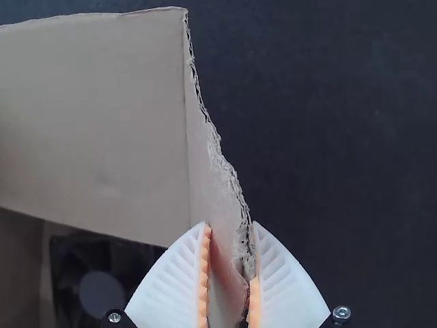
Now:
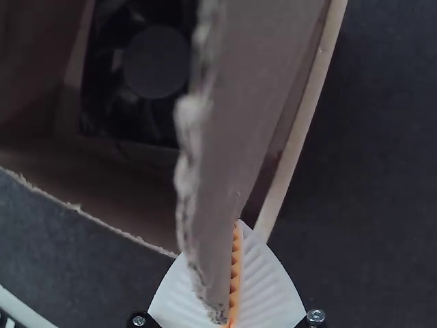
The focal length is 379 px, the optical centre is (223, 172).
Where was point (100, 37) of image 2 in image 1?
[59, 273]
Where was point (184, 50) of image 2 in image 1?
[119, 288]
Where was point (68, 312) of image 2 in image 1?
out of view
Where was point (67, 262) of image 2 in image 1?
out of view
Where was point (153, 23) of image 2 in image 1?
[95, 265]
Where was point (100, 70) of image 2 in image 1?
[64, 297]
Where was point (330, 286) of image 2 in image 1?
out of view
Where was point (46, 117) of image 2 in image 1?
[32, 318]
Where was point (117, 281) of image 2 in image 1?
out of view
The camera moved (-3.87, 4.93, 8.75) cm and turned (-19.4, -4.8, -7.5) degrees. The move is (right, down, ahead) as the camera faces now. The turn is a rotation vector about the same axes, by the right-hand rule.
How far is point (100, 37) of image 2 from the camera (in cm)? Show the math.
Match in image 1: (59, 273)
Lens distortion: too large to triangulate
Estimated depth ≈ 19.4 cm
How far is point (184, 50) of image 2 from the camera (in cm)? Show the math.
Match in image 1: (119, 288)
Lens distortion: too large to triangulate
Estimated depth ≈ 18.6 cm
